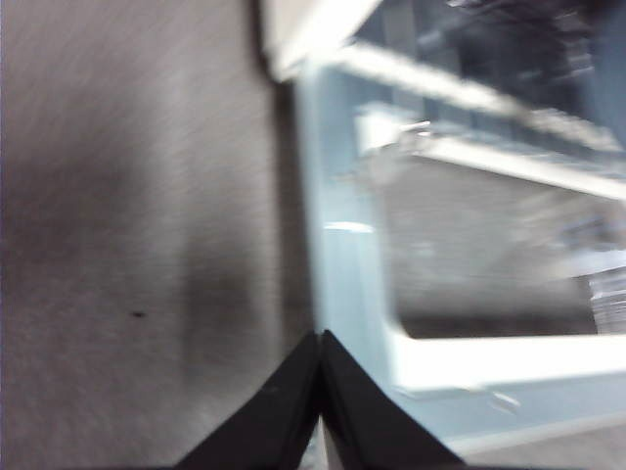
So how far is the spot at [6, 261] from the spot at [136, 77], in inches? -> 3.8in
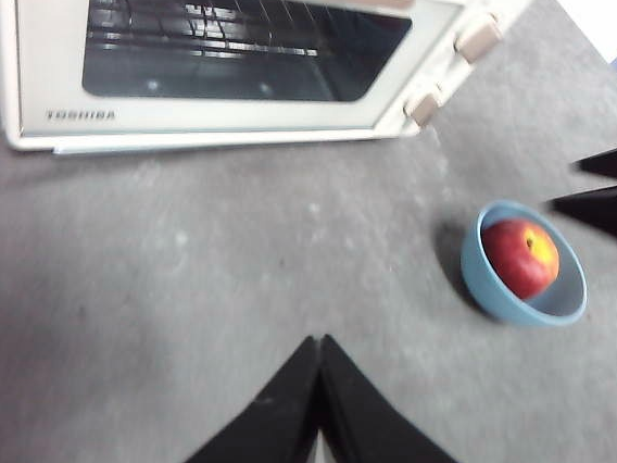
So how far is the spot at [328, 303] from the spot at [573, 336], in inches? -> 10.9in
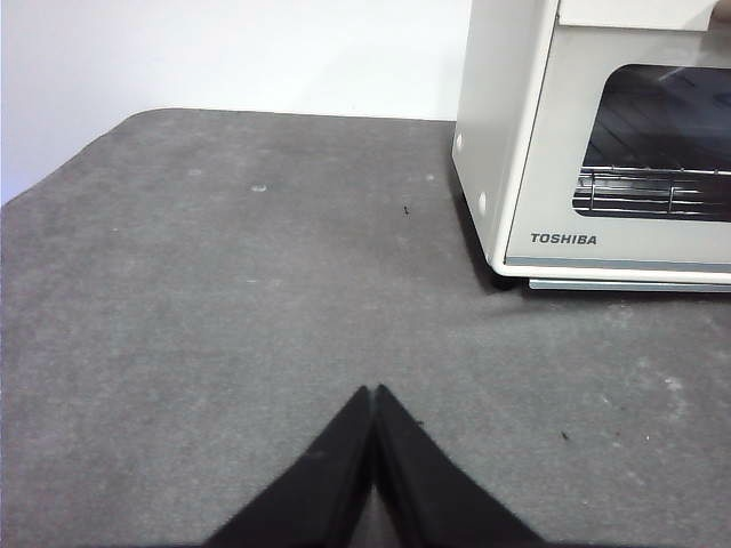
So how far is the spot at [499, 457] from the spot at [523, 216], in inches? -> 5.7in
